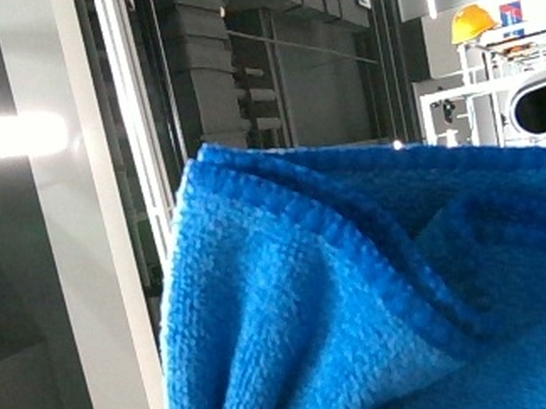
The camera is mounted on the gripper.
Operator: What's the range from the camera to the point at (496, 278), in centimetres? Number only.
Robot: 11.8
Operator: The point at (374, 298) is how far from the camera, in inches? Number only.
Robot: 4.4
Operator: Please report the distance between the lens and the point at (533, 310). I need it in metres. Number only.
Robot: 0.118
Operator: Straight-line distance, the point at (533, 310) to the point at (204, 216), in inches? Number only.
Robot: 2.5
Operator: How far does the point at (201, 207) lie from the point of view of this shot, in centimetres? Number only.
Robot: 11.8
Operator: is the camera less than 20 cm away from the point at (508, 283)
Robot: yes
